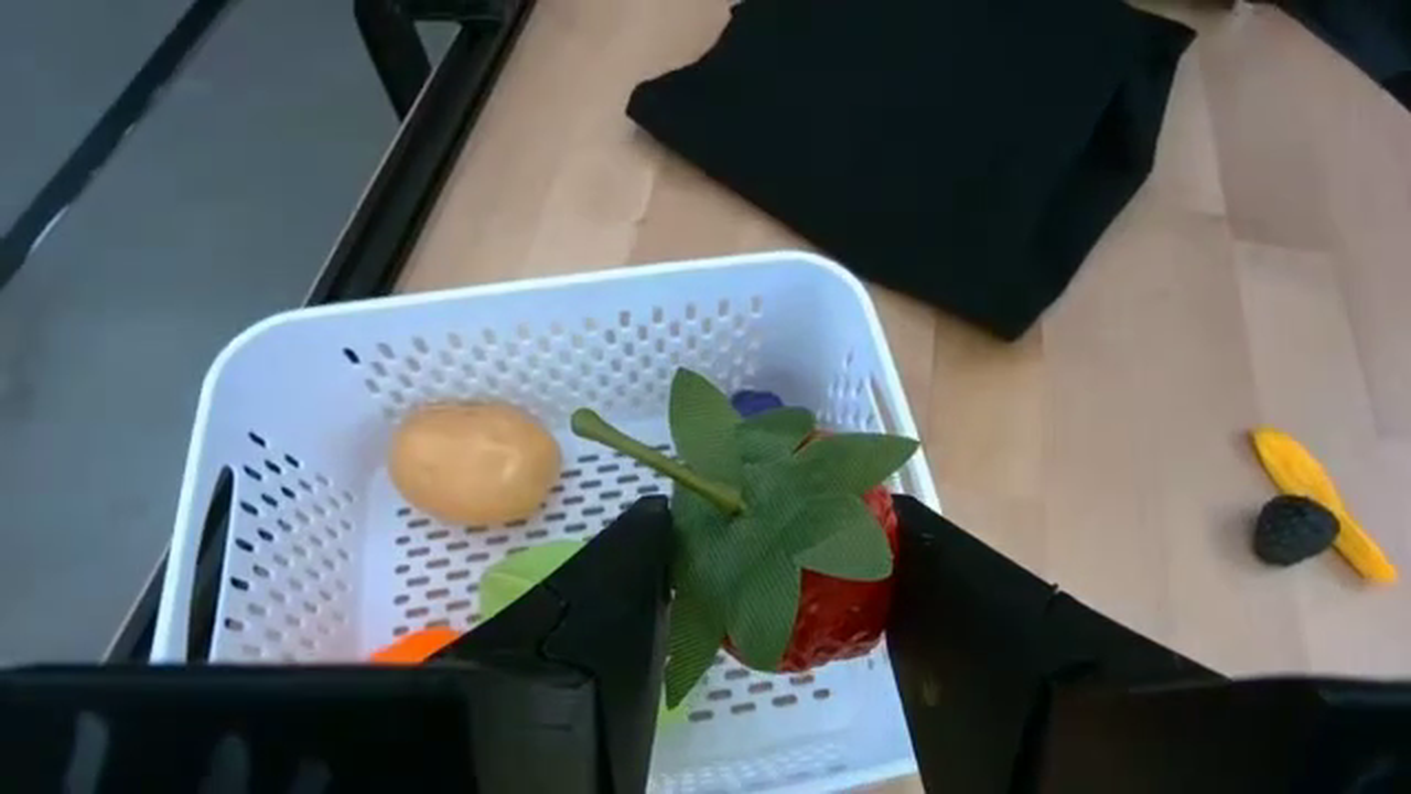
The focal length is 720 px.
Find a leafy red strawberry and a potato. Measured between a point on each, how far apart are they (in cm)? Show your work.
Leafy red strawberry: at (827, 578), depth ~ 8.6 cm
Potato: at (472, 459), depth ~ 23.8 cm
Offset across the image ~ 9.4 cm
Depth offset = 23.8 - 8.6 = 15.2 cm
Total distance = sqrt(offset across the image**2 + depth offset**2) = sqrt(9.4**2 + 15.2**2) = 17.9 cm
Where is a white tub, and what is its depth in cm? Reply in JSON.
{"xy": [331, 362], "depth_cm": 22.5}
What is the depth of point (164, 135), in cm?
144.1
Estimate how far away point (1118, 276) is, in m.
0.331
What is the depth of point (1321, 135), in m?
0.377
